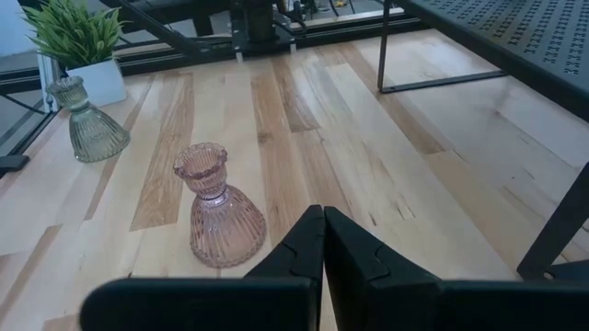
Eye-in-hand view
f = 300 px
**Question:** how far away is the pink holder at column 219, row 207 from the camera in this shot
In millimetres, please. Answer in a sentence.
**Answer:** The pink holder at column 219, row 207 lies at roughly 233 mm from the camera.

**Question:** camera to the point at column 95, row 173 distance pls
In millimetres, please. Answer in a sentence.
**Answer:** The point at column 95, row 173 has a depth from the camera of 352 mm.

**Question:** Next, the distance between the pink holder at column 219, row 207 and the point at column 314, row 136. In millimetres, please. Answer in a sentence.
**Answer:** The estimated distance from the point at column 314, row 136 to the pink holder at column 219, row 207 is 173 mm.

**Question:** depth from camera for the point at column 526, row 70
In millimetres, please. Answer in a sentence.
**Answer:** The distance from the camera to the point at column 526, row 70 is 176 mm.

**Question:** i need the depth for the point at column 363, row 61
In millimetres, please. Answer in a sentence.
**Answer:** From the lens, the point at column 363, row 61 is about 522 mm away.

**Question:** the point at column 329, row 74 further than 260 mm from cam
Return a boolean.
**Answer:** true

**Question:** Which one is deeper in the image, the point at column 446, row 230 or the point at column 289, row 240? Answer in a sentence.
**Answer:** Measured from the camera, the farther of the point at column 289, row 240 and the point at column 446, row 230 is the point at column 446, row 230.

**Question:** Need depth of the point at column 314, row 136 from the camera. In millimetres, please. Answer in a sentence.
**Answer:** The estimated depth of the point at column 314, row 136 from the camera is 369 mm.

